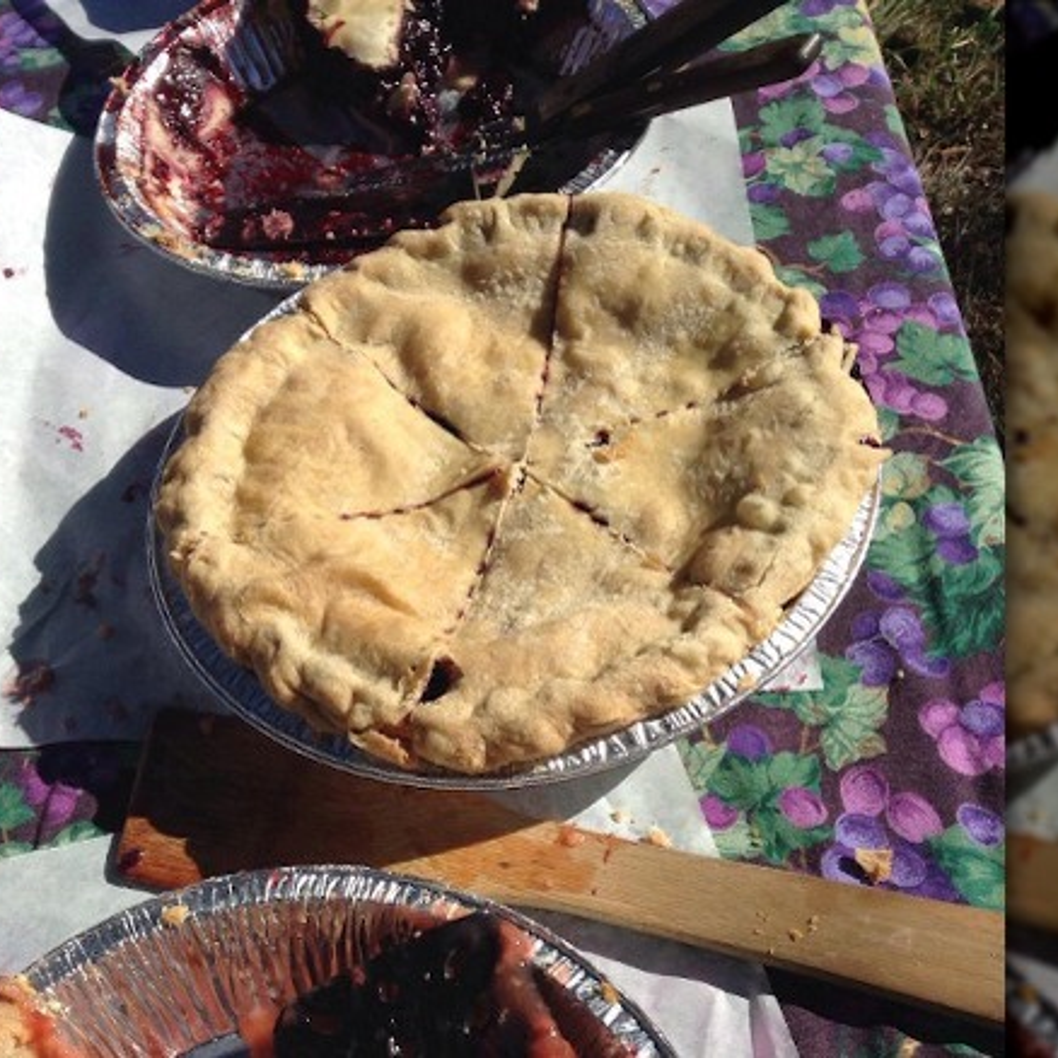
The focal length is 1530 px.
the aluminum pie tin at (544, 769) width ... 20.5 centimeters
